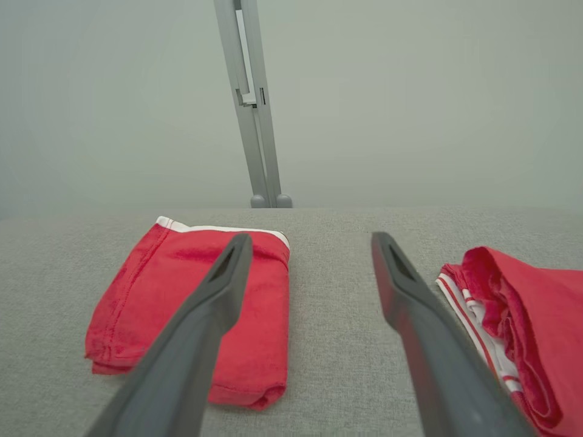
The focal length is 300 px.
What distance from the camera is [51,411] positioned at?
22.8 cm

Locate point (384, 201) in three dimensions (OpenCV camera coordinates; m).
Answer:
(0.230, -0.042, 0.744)

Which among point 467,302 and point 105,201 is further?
point 105,201

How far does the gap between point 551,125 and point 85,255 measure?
0.877 meters

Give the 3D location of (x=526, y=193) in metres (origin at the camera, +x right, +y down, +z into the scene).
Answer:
(0.552, -0.059, 0.681)

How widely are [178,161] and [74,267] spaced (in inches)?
17.91

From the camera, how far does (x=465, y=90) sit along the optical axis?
0.590 metres

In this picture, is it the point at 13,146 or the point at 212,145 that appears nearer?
the point at 212,145

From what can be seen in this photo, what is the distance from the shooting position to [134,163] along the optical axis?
80.6 cm

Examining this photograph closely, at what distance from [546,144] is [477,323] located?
1.958 feet

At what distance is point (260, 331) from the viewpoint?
0.234 m

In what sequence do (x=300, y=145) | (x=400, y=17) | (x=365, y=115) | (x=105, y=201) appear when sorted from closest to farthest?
(x=400, y=17) < (x=365, y=115) < (x=300, y=145) < (x=105, y=201)

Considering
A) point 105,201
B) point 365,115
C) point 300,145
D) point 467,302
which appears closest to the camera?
point 467,302

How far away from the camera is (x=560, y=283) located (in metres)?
0.236

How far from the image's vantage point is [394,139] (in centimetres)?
66.6

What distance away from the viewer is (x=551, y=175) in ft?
2.136

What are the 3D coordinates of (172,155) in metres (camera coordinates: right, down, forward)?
(-0.309, -0.162, 0.776)

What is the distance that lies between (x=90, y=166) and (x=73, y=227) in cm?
43.7

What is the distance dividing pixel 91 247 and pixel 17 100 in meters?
0.649

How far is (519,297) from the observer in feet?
0.703

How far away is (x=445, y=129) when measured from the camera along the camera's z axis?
25.08 inches

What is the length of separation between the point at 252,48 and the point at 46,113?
1.899 feet
